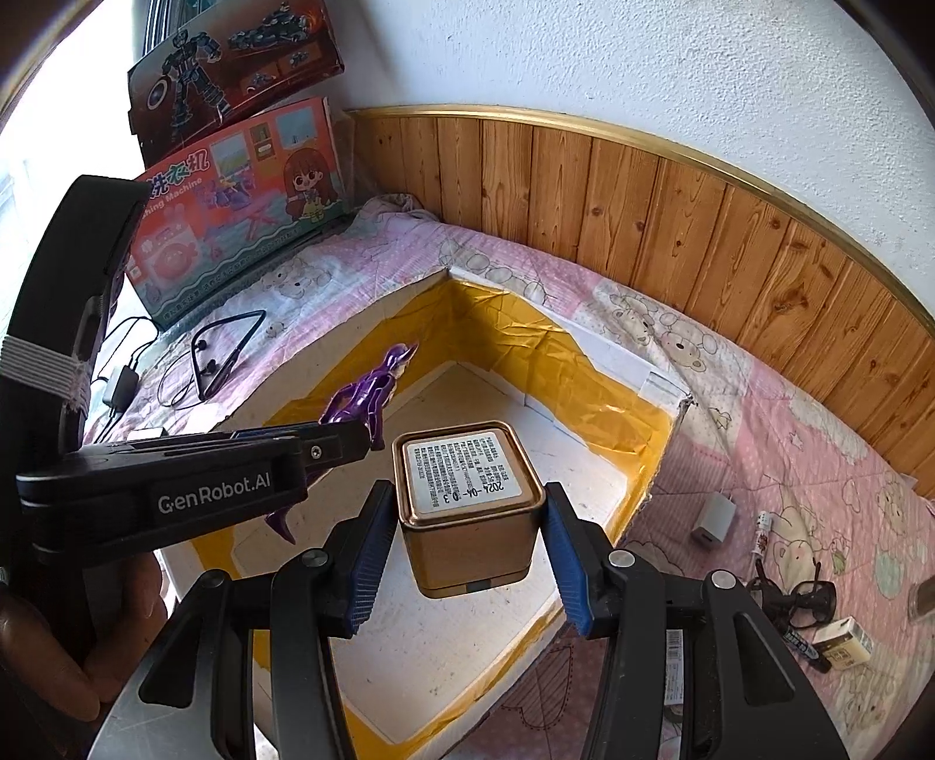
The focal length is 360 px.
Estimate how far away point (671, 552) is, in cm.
24.7
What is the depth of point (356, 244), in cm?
57.8
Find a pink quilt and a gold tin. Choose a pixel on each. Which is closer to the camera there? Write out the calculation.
Pink quilt: at (758, 442), depth ≈ 30.3 cm
Gold tin: at (468, 489), depth ≈ 11.3 cm
Depths: 11.3 < 30.3
Closer: gold tin
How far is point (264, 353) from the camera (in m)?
0.413
